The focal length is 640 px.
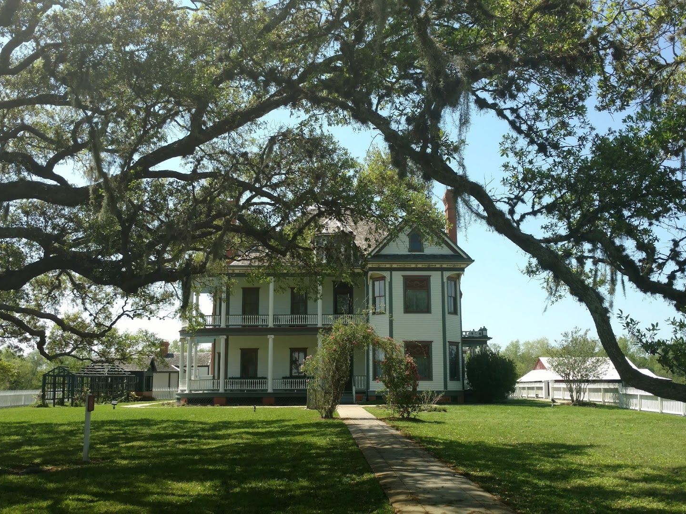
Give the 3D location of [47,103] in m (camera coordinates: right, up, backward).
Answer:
(-5.27, 2.74, -11.43)

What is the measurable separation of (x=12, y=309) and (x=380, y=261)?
18140mm

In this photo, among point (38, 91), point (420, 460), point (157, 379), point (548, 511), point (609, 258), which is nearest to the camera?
point (548, 511)

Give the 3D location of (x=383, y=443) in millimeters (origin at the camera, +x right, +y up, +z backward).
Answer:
(804, -3736, -12849)

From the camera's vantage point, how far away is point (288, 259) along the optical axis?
15375mm

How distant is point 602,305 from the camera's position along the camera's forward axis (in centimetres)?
635

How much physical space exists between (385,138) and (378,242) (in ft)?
21.7

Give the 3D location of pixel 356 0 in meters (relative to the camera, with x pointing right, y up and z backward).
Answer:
(0.22, 4.36, -10.92)

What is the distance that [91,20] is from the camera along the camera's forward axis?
35.8 feet

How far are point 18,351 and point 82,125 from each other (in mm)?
11757

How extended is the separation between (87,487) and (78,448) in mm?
4702

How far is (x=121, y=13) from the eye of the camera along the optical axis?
36.4ft

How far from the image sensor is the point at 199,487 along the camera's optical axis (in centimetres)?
829

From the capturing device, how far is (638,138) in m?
9.37

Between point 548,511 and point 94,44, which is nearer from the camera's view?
point 548,511

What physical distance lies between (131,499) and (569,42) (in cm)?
902

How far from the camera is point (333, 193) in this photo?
42.3 feet

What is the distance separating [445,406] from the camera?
2664 centimetres

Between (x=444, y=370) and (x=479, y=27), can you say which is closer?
(x=479, y=27)

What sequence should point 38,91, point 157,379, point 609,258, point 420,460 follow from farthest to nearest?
point 157,379 > point 38,91 > point 420,460 > point 609,258

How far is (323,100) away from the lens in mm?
10936

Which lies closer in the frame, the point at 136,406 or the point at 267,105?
the point at 267,105

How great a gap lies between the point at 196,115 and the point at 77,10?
8.83 ft
